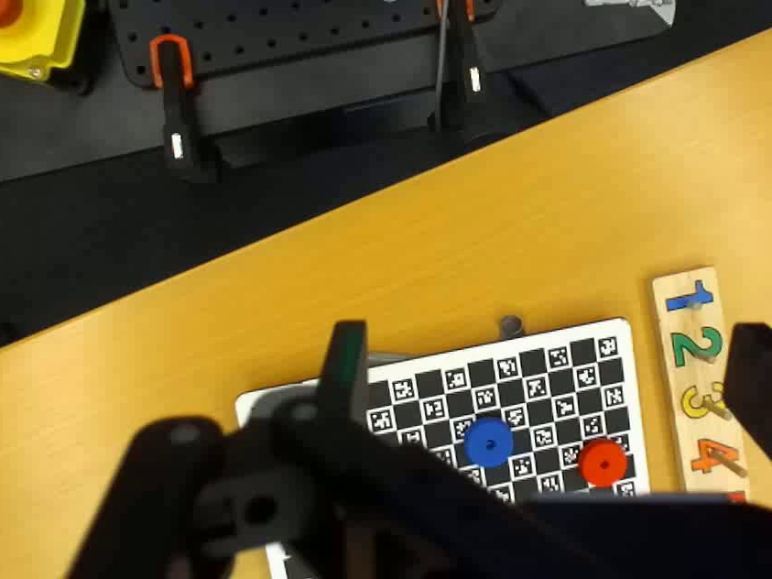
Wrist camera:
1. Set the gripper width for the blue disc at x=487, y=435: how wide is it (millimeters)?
36 millimeters or so.
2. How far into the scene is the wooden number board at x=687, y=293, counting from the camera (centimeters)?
That's 52.2 centimeters.
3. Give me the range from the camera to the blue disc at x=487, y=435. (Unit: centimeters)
About 50.0 centimeters from the camera.
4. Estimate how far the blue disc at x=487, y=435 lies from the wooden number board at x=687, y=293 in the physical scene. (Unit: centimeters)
Straight line: 19.0 centimeters.
